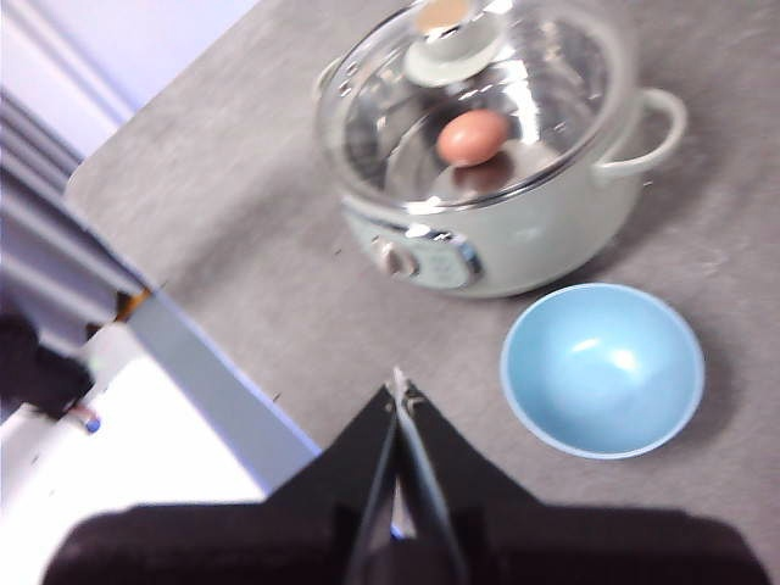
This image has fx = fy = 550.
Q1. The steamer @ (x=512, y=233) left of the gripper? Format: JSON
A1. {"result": false}

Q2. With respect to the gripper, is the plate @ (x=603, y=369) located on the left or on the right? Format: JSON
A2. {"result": "right"}

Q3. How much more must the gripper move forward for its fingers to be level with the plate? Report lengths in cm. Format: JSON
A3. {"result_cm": 22.9}

